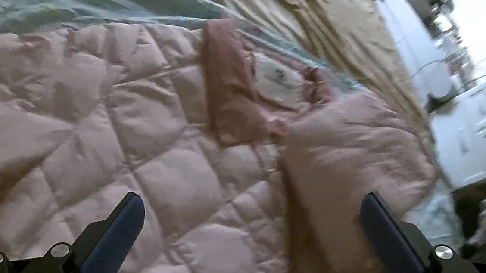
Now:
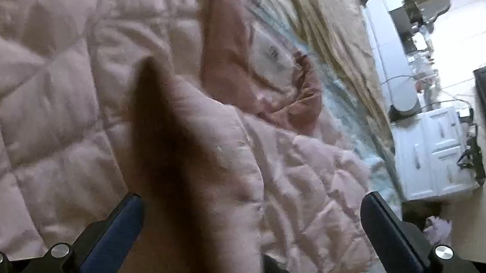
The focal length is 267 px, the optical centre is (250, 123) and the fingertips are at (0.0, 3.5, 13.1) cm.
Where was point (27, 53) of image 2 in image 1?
[58, 122]
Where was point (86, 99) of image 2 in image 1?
[112, 150]
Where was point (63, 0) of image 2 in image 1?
[78, 75]
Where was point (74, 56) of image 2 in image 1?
[96, 118]
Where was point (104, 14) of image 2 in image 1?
[114, 79]
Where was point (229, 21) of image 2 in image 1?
[226, 58]
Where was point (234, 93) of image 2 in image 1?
[243, 121]
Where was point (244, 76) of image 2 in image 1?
[251, 103]
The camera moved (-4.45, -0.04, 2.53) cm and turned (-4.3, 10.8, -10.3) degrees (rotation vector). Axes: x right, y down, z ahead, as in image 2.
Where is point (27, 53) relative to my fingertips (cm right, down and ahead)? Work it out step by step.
In image 1: (58, 122)
Lens distortion: too large to triangulate
Depth by eye ≈ 11.6 cm
Right of the camera ≈ -13.6 cm
Down from the camera ≈ -4.3 cm
From the fingertips = (right, down, depth) - fingertips = (-13.6, -4.3, 11.6) - (0.0, 3.5, 13.1) = (-13.6, -7.8, -1.5) cm
Would the fingertips close on that exact spot? no
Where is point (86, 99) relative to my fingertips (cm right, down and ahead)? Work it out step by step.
In image 1: (112, 150)
Lens distortion: noticeable, but triangulation still works here
Corrected for the turn = (112, 150) rotated by (4.3, -10.8, 10.3) degrees = (40, 99)
Shift in x = 40 - 86 = -46 px
Pixels from centre = 40 - 250 = -210 px
Depth = (focal length * move right - pixels from centre * move ahead) / shift = (267 * (-4.45) - (-210) * 2.53) / (-46) = (-1188.15 - (-531.3)) / (-46) = -656.85 / (-46) = 14.3 cm
Right of the camera ≈ -10.2 cm
Down from the camera ≈ -1.5 cm
From the fingertips = (right, down, depth) - fingertips = (-10.2, -1.5, 14.3) - (0.0, 3.5, 13.1) = (-10.2, -5.0, 1.2) cm
Would the fingertips close on that exact spot? no
